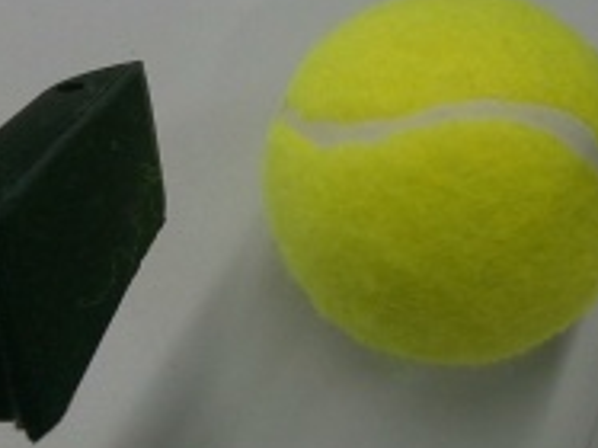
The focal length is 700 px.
<question>Find how much deeper the surface at (14, 59) is than the surface at (71, 168) in this image. In centimeters, please.</question>
<answer>The surface at (14, 59) is more remote from the camera than the surface at (71, 168) by 8.3 cm.</answer>
<question>Does the camera see the surface at (516, 78) from a shorter distance than the surface at (583, 388)? Write 1 for yes and 0 for no.</question>
<answer>1</answer>
<question>Estimate the camera's range to the surface at (526, 152). In centimeters, please.</question>
<answer>Measured from the camera, the surface at (526, 152) is 9.4 cm away.</answer>
<question>Which one's nearer, the surface at (196, 392) or the surface at (433, 190)?</question>
<answer>The nearer to the camera, of the surface at (196, 392) and the surface at (433, 190), is the surface at (433, 190).</answer>
